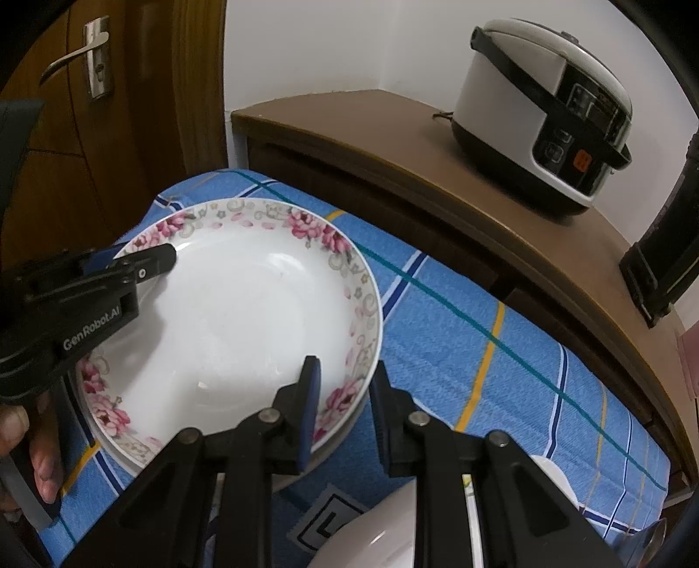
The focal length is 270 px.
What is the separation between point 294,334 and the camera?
5.88 inches

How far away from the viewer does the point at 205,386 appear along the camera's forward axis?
0.419ft

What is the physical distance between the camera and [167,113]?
208mm

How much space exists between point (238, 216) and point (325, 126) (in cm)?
16.1

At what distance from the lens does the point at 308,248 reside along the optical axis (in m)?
0.17

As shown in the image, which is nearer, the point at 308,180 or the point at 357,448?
the point at 357,448

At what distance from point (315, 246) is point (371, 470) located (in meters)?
0.14

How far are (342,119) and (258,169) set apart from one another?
0.13m

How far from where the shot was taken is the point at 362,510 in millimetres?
101

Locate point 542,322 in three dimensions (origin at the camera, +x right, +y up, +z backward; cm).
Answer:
(19.5, -2.4, -20.5)

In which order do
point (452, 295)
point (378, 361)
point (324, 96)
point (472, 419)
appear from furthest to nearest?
point (324, 96), point (452, 295), point (472, 419), point (378, 361)

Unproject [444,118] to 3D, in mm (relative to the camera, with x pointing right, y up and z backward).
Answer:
(189, 332, -385)

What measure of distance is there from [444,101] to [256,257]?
54.6cm

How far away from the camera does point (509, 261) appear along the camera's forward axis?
19.7cm

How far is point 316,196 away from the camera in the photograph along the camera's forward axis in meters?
0.28

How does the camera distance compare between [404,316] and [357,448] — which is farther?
[404,316]

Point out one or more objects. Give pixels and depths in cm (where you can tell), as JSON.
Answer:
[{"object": "flowered plate", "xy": [245, 315], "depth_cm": 15.4}, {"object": "plain plate", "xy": [341, 437]}]

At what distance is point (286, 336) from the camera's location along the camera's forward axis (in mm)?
149
